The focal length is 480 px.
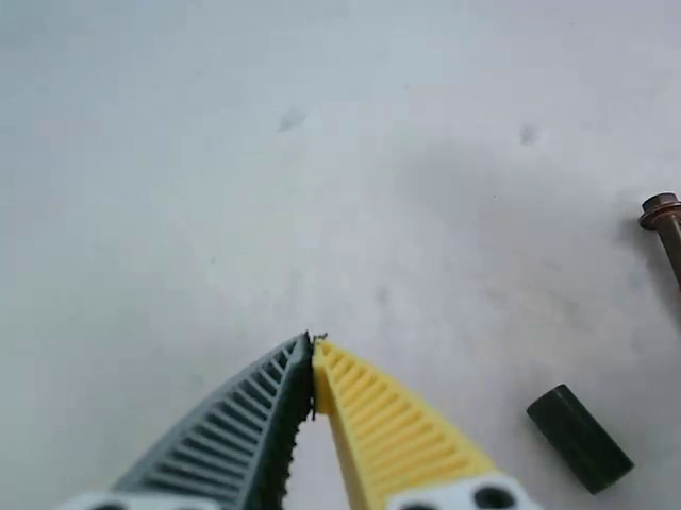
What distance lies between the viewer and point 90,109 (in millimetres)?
325

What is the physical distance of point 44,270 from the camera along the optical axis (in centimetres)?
24.8

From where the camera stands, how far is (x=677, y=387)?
0.614ft

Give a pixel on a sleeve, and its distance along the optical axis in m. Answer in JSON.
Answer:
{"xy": [581, 438], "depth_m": 0.167}

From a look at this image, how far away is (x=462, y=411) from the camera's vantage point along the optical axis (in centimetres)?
18.9

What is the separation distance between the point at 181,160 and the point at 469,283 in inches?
7.13

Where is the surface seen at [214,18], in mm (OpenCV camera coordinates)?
(-99, -186, 376)

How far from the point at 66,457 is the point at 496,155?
0.812 ft

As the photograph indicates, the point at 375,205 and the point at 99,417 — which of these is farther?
the point at 375,205

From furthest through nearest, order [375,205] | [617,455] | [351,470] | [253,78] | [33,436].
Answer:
[253,78] > [375,205] > [33,436] > [617,455] > [351,470]

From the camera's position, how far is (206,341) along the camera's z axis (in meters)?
0.216

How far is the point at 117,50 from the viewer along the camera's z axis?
36.2 centimetres

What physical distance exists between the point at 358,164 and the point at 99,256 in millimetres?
145

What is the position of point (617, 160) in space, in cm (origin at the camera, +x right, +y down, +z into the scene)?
(14.4, -5.0, 25.2)

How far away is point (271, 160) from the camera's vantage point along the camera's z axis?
27.6cm

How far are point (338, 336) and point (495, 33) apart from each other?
0.241m

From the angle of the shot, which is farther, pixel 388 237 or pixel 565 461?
pixel 388 237

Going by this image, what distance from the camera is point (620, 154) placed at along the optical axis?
254mm
